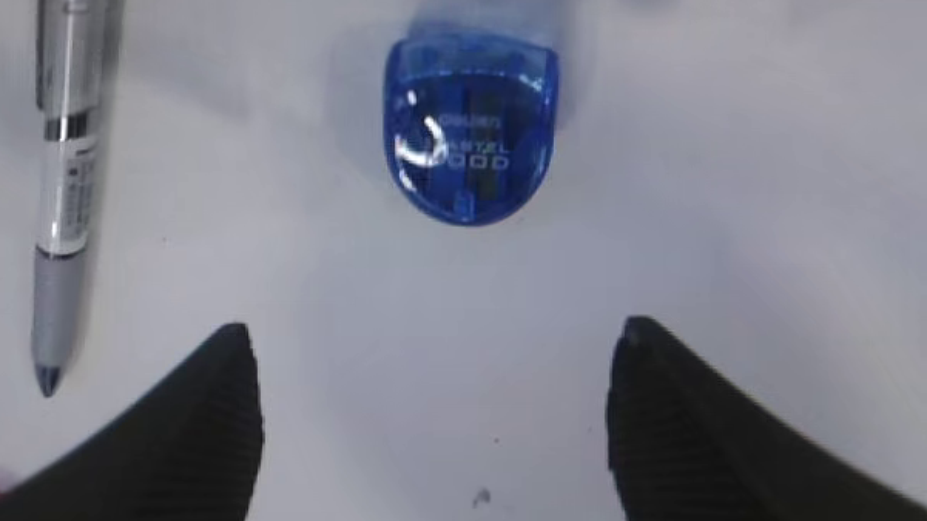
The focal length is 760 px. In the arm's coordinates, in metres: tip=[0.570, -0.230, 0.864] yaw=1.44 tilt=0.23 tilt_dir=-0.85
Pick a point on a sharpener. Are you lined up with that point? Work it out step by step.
Sharpener: pixel (472, 148)
Where the gripper would land: (458, 180)
Offset right in the image ≈ 0.003 m
Offset up in the image ≈ 0.007 m
Image right, in the arm's axes = (cos(yaw), sin(yaw)) = (cos(1.44), sin(1.44)) = (0.130, 0.991)
Image up, in the arm's axes = (-sin(yaw), cos(yaw)) = (-0.991, 0.130)
Move = offset right × image right + offset up × image up = 0.003 × (0.130, 0.991) + 0.007 × (-0.991, 0.130) = (-0.007, 0.004) m
Target = tip + move = (0.570, -0.230) + (-0.007, 0.004) = (0.563, -0.226) m
Distance to move = √((-0.007)² + 0.004²) = 0.008 m
Lined up (within 0.02 m)? 0.008 < 0.02, so yes
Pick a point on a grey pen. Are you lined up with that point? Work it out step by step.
Grey pen: pixel (71, 136)
Where the gripper would land: (458, 180)
Offset right in the image ≈ -0.091 m
Offset up in the image ≈ -0.003 m
Image right, in the arm's axes = (cos(yaw), sin(yaw)) = (cos(1.44), sin(1.44)) = (0.130, 0.991)
Image up, in the arm's axes = (-sin(yaw), cos(yaw)) = (-0.991, 0.130)
Move = offset right × image right + offset up × image up = -0.091 × (0.130, 0.991) + (-0.003) × (-0.991, 0.130) = (-0.009, -0.091) m
Target = tip + move = (0.570, -0.230) + (-0.009, -0.091) = (0.561, -0.321) m
Distance to move = √((-0.009)² + (-0.091)²) = 0.091 m
Lined up (within 0.02 m)? 0.091 ≥ 0.02, so no
